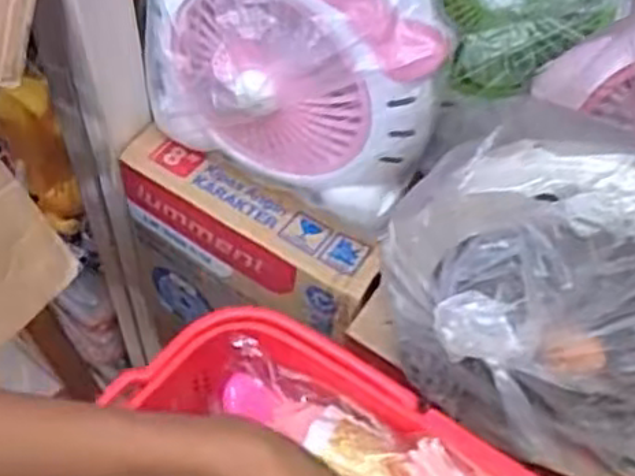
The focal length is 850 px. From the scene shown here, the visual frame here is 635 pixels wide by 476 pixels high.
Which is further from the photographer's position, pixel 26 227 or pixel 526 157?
pixel 26 227

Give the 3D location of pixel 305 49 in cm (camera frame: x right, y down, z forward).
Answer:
(-0.9, -13.8, 61.4)

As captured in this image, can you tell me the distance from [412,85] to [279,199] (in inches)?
7.58

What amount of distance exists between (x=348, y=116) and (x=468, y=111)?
91 millimetres

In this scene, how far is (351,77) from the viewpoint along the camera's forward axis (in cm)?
63.8

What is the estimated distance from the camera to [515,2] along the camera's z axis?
0.736 metres

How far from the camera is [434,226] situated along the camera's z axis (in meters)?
0.569

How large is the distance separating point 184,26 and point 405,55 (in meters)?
0.193

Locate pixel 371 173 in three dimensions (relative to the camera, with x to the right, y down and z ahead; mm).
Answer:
(43, -56, 711)

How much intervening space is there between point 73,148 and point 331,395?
0.558 m

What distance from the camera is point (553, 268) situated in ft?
1.664

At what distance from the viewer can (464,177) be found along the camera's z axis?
0.545 metres

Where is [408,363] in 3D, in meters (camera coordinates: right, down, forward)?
(0.065, 0.089, 0.659)

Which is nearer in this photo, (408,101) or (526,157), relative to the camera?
(526,157)

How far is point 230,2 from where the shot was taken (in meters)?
0.628

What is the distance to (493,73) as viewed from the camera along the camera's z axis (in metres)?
0.762

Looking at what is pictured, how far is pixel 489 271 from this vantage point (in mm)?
549

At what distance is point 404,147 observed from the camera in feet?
2.245

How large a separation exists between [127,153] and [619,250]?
0.467 metres

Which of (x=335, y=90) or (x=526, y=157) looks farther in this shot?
(x=335, y=90)

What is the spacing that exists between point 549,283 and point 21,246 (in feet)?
1.309
